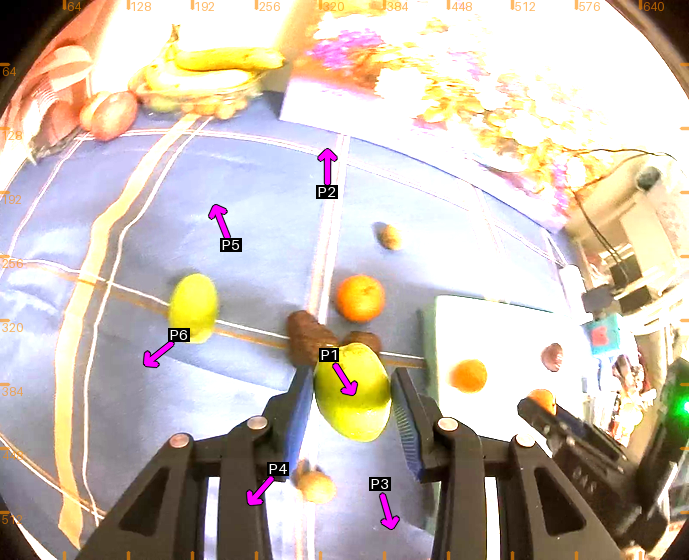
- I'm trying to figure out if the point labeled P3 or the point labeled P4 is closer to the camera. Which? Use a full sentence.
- Between the point labeled P3 and the point labeled P4, the lens is nearest to the point labeled P4.
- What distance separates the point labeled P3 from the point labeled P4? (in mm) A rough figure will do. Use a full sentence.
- Between the point labeled P3 and the point labeled P4, the distance is 203 millimeters.
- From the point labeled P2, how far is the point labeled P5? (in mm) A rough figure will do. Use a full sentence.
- As the crow flies, the point labeled P2 to the point labeled P5 is 159 millimeters.
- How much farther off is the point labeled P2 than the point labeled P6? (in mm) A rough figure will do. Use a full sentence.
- The point labeled P2 is farther from the camera than the point labeled P6 by 136 millimeters.
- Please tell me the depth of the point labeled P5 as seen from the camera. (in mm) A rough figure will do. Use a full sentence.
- In camera coordinates, the point labeled P5 has a depth of 218 millimeters.
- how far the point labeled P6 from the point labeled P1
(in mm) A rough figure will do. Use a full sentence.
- The Euclidean distance from the point labeled P6 to the point labeled P1 measures 165 millimeters.
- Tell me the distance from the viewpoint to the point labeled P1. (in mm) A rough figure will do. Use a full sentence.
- From the lens, the point labeled P1 is about 108 millimeters away.
